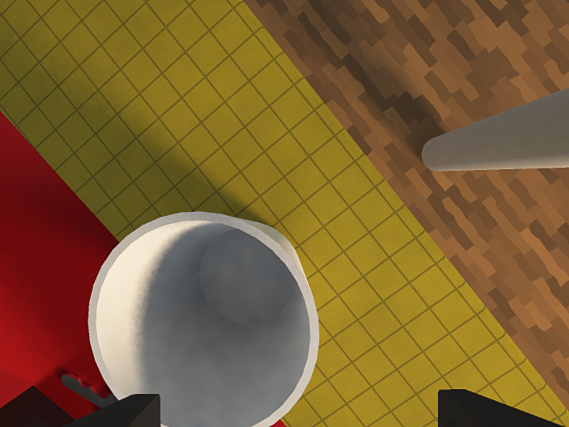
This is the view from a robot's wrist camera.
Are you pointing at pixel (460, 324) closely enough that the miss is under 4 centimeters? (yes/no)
No

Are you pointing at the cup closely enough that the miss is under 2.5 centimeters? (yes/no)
No

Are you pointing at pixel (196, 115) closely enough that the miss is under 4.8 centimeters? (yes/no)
No

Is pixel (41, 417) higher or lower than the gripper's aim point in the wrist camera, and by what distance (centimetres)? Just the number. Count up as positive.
-6.4

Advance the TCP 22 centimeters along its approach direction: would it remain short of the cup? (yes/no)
No

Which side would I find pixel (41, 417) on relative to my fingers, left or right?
left

